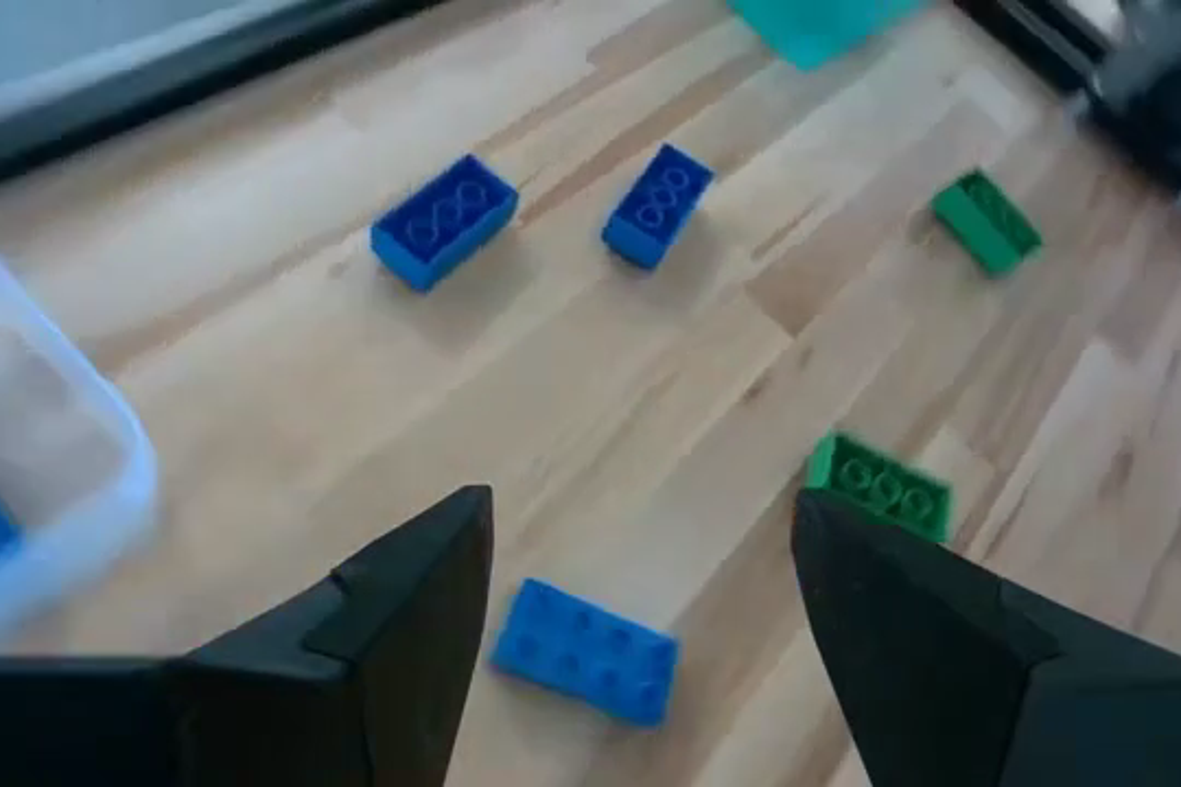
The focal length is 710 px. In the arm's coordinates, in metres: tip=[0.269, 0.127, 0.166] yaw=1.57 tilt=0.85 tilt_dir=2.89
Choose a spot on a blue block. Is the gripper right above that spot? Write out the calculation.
Blue block: pixel (569, 645)
Where the gripper would land: (486, 661)
Gap right in the picture: about 0.027 m
Gap up in the picture: about 0.003 m
Picture right, in the arm's axes = (cos(yaw), sin(yaw)) = (cos(1.57), sin(1.57)) = (0.001, 1.000)
Picture up, in the arm's axes = (-sin(yaw), cos(yaw)) = (-1.000, 0.001)
Move = gap right * picture right + gap up * picture up = 0.027 * (0.001, 1.000) + 0.003 * (-1.000, 0.001) = (-0.003, 0.027) m
Target = tip + move = (0.269, 0.127) + (-0.003, 0.027) = (0.266, 0.154) m
Distance to move = sqrt((-0.003)^2 + 0.027^2) = 0.027 m
Lined up (within 0.02 m)? 0.027 >= 0.02, so no
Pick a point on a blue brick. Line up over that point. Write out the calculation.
Blue brick: pixel (646, 221)
Where the gripper would land: (486, 661)
Gap right in the picture: about 0.062 m
Gap up in the picture: about 0.203 m
Picture right, in the arm's axes = (cos(yaw), sin(yaw)) = (cos(1.57), sin(1.57)) = (0.001, 1.000)
Picture up, in the arm's axes = (-sin(yaw), cos(yaw)) = (-1.000, 0.001)
Move = gap right * picture right + gap up * picture up = 0.062 * (0.001, 1.000) + 0.203 * (-1.000, 0.001) = (-0.203, 0.062) m
Target = tip + move = (0.269, 0.127) + (-0.203, 0.062) = (0.066, 0.189) m
Distance to move = sqrt((-0.203)^2 + 0.062^2) = 0.212 m
Lined up already (within 0.02 m)? 0.212 >= 0.02, so no
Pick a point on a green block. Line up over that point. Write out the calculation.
Green block: pixel (899, 495)
Where the gripper would land: (486, 661)
Gap right in the picture: about 0.182 m
Gap up in the picture: about 0.074 m
Picture right, in the arm's axes = (cos(yaw), sin(yaw)) = (cos(1.57), sin(1.57)) = (0.001, 1.000)
Picture up, in the arm's axes = (-sin(yaw), cos(yaw)) = (-1.000, 0.001)
Move = gap right * picture right + gap up * picture up = 0.182 * (0.001, 1.000) + 0.074 * (-1.000, 0.001) = (-0.074, 0.182) m
Target = tip + move = (0.269, 0.127) + (-0.074, 0.182) = (0.195, 0.309) m
Distance to move = sqrt((-0.074)^2 + 0.182^2) = 0.196 m
Lined up already (within 0.02 m)? 0.196 >= 0.02, so no
